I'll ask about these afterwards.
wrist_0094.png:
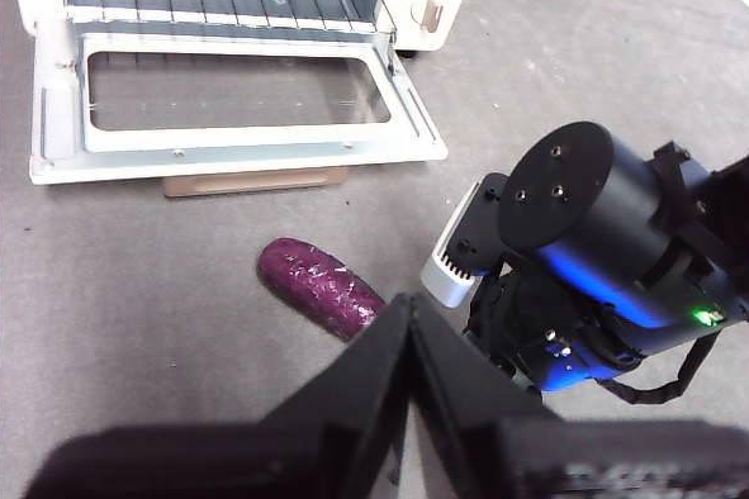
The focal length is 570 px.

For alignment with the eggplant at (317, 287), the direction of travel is left.
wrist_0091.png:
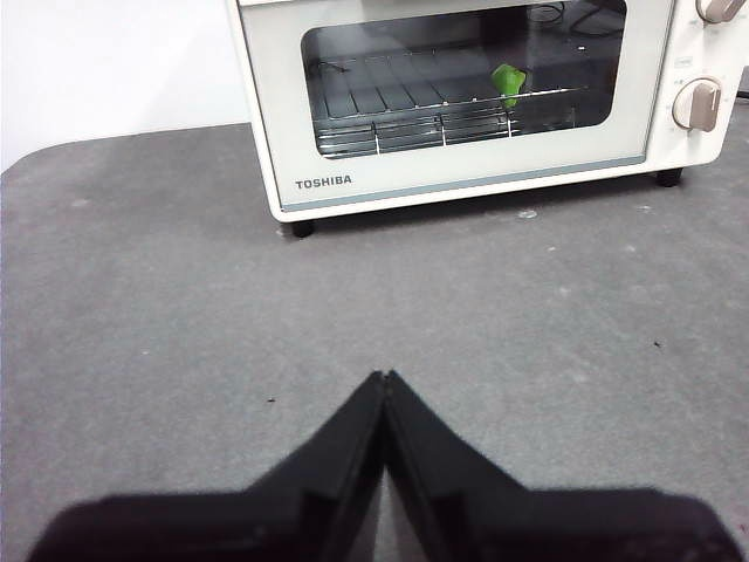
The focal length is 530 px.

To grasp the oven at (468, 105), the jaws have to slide right.
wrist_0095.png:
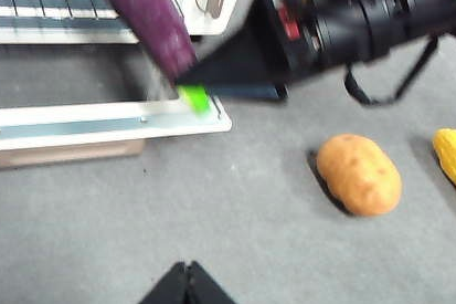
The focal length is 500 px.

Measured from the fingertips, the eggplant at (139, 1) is 29 centimeters away.
